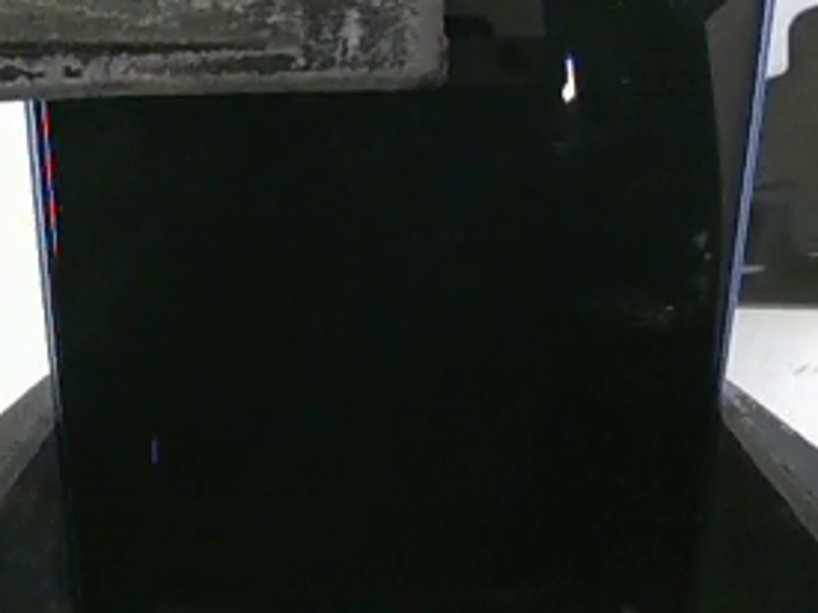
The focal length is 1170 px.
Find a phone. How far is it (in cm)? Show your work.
Position in the image: (382, 233)
Endpoints: (42, 223), (729, 316)
Size in the image = sqrt((729 - 42)**2 + (316 - 223)**2) = 693 px
Actual size ~ 7.1 cm
Depth = focal length * actual size / size in the image = 1170 * 7.1 / 693 = 12.0 cm
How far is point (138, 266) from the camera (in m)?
0.12
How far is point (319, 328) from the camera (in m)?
0.12
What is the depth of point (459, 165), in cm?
11.5
